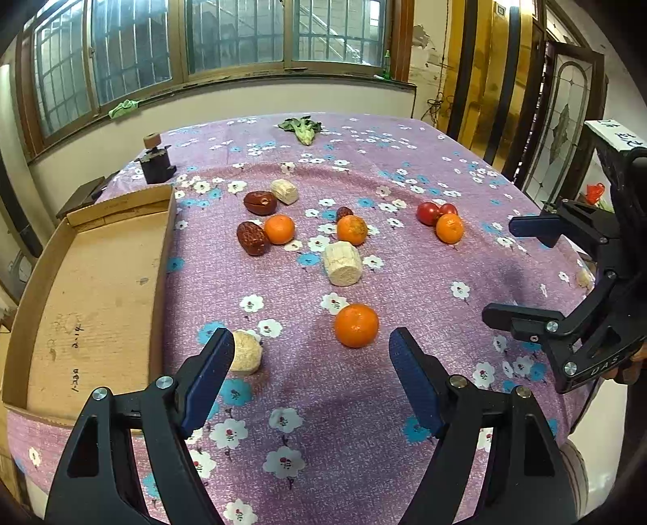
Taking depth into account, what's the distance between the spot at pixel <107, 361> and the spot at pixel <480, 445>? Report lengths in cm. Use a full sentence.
As the crow flies, the spot at pixel <107, 361> to the spot at pixel <480, 445> is 31.0cm.
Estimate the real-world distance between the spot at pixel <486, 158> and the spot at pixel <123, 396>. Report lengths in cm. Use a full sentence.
Between the spot at pixel <486, 158> and the spot at pixel <123, 396>, the distance is 179.1cm.
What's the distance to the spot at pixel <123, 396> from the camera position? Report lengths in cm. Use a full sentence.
The camera is separated from the spot at pixel <123, 396> by 6.0cm.
